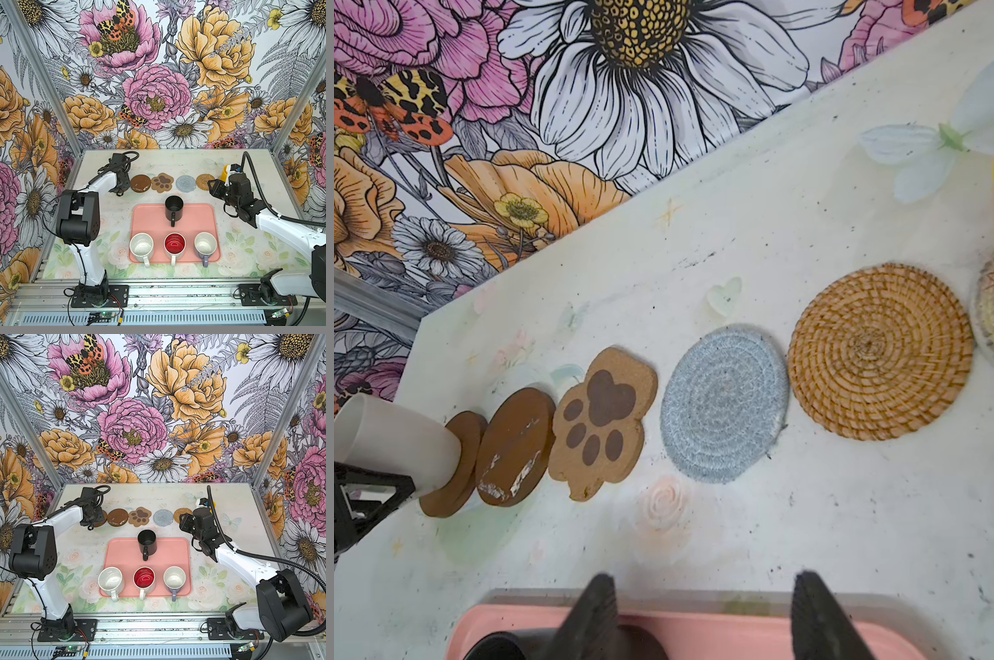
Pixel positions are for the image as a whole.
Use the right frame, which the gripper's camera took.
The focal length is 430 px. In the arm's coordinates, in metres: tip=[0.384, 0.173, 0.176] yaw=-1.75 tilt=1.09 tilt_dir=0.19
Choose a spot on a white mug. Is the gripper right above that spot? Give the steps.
White mug: at (391, 441)
Where the gripper would land: (888, 601)
Offset right in the image ~ -0.401 m
Offset up in the image ~ 0.127 m
Image right, in the arm's axes = (cos(yaw), sin(yaw)) = (cos(-1.75), sin(-1.75)) = (-0.178, -0.984)
Image up, in the arm's axes = (-sin(yaw), cos(yaw)) = (0.984, -0.178)
Move = offset right * image right + offset up * image up = -0.401 * (-0.178, -0.984) + 0.127 * (0.984, -0.178) = (0.196, 0.372) m
Goal = tip + move = (0.384, 0.173) + (0.196, 0.372) = (0.580, 0.545) m
Distance to move = sqrt(0.196**2 + 0.372**2) = 0.420 m
Lined up (within 0.02 m)? 0.420 >= 0.02, so no
